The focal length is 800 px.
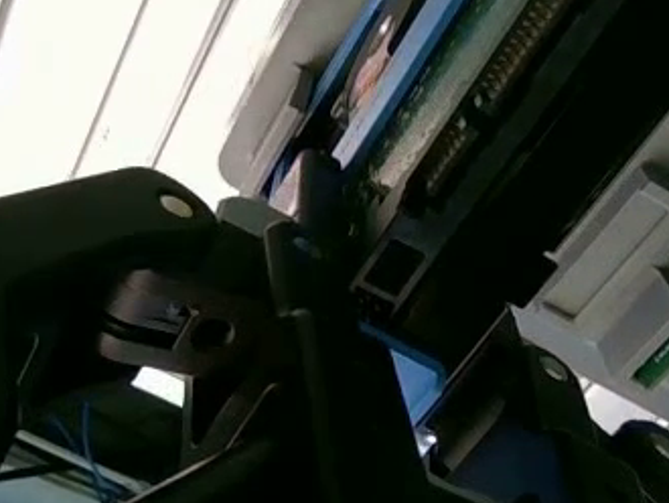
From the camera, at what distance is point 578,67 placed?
114 mm

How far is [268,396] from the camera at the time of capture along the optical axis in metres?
0.09

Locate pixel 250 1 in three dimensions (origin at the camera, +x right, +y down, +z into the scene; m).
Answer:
(-0.026, -0.076, 0.248)

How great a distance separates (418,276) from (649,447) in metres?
0.04

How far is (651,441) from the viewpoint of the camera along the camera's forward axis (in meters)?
0.12

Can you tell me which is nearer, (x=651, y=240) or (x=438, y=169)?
(x=438, y=169)

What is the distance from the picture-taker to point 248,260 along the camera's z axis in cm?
11.8

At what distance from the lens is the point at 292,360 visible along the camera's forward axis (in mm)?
92

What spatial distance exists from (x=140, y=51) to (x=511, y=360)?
0.18 meters

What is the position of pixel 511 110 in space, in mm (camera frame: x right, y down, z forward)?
(25, -20, 118)

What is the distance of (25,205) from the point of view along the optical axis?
98mm

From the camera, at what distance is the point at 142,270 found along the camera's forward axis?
10.3 cm

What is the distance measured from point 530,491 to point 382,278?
0.04 meters

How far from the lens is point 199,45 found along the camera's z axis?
255 mm

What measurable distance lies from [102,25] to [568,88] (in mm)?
181

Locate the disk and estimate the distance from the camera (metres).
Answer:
[515, 39], 0.117 metres

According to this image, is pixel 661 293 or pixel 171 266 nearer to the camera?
pixel 171 266

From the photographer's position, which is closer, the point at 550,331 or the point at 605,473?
the point at 605,473
